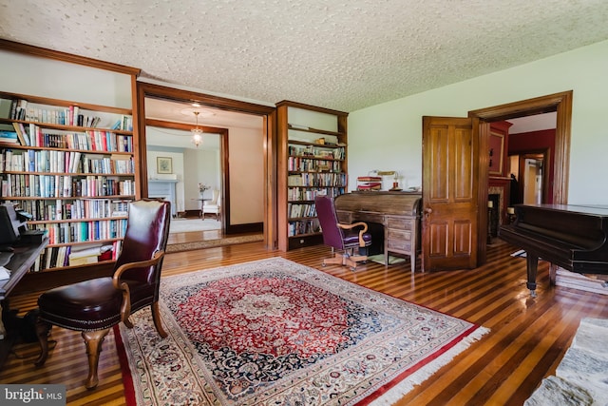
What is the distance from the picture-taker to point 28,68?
2990 millimetres

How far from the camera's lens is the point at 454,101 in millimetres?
4043

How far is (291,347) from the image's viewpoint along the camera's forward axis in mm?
1937

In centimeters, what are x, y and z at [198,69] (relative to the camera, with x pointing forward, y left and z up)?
(352, 134, 168)

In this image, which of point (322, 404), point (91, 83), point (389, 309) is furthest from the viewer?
point (91, 83)

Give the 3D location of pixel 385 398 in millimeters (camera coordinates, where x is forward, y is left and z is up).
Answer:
(1464, -427, -1028)

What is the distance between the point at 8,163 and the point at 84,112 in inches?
35.5

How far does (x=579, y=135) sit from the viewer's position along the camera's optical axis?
3.01 meters

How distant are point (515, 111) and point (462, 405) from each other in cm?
347

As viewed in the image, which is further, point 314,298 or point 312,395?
point 314,298

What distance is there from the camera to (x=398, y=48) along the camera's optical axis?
9.66 feet

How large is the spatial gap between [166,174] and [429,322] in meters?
9.81

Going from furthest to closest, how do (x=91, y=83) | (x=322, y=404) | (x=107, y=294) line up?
(x=91, y=83) → (x=107, y=294) → (x=322, y=404)

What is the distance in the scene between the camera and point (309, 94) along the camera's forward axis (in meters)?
4.54

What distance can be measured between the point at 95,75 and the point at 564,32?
5003mm

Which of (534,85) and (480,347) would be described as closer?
(480,347)

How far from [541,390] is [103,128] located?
14.4 feet

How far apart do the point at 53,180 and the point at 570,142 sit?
569 cm

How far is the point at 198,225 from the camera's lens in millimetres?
7812

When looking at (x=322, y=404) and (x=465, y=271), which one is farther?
(x=465, y=271)

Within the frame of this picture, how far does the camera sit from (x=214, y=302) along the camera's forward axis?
8.77 ft

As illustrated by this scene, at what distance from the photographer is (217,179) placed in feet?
35.3

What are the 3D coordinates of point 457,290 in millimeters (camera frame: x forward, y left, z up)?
(3035, -1671, -952)
